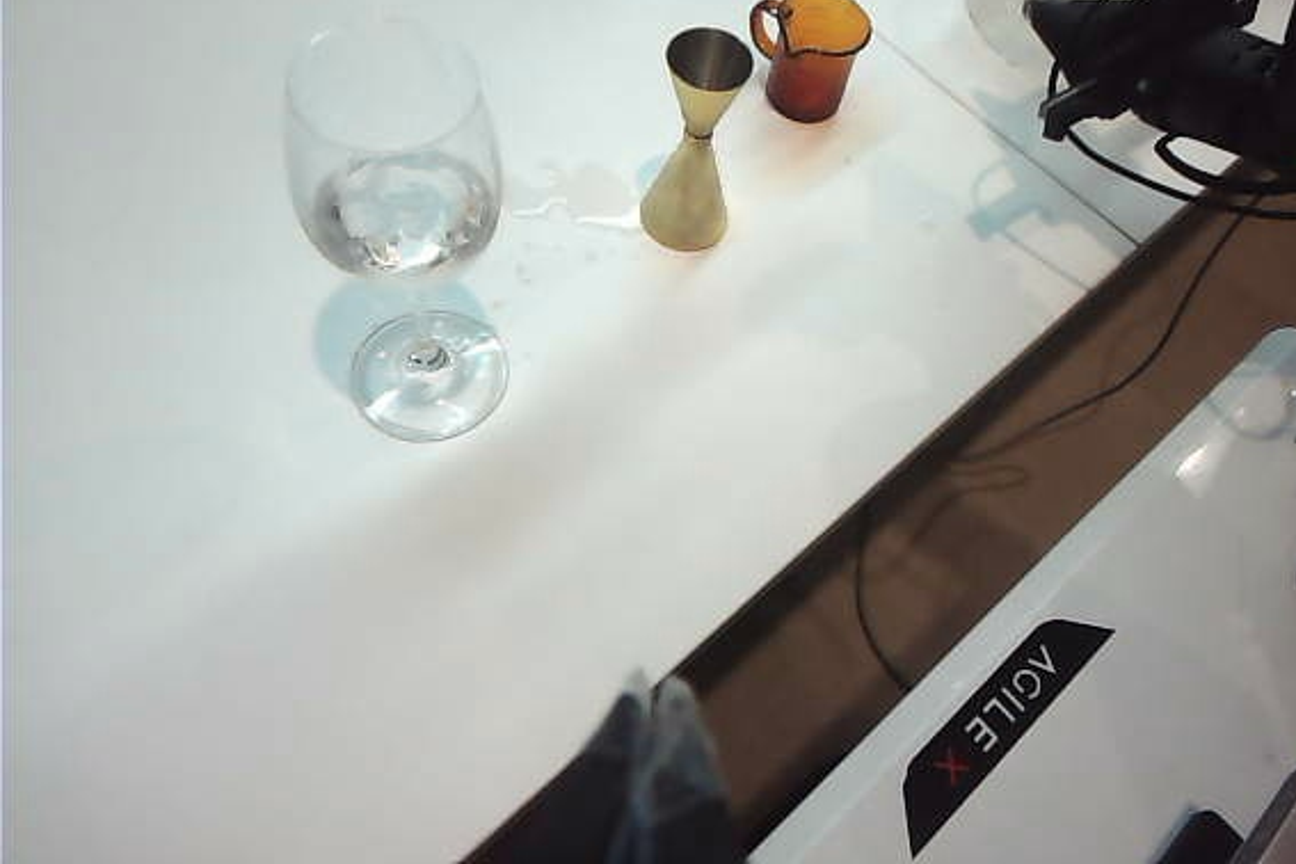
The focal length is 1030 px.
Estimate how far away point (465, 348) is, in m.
0.53
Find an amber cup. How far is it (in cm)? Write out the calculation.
Pixel: (826, 28)
Edges: (771, 65), (866, 41)
Span in pixels = √((866 - 771)² + (65 - 41)²) = 98 px
Actual span ≈ 5.9 cm
Distance = focal length · actual span / span in pixels = 1030 · 5.9 / 98 = 62.0 cm
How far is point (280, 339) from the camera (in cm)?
52.3
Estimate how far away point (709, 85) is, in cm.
49.1
